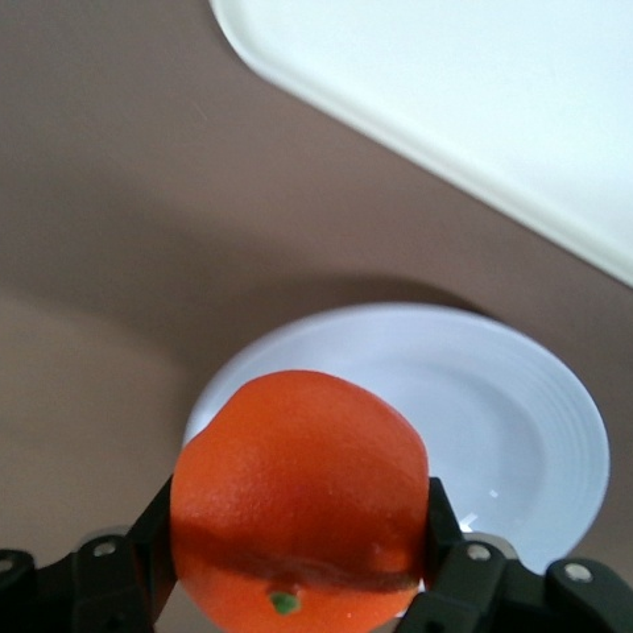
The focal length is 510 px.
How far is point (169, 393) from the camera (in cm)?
28.4
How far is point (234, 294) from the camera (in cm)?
25.4
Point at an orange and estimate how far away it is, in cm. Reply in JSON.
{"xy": [300, 493], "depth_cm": 12.2}
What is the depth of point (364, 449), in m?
0.129
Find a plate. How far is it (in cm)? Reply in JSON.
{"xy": [508, 422], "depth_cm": 27.7}
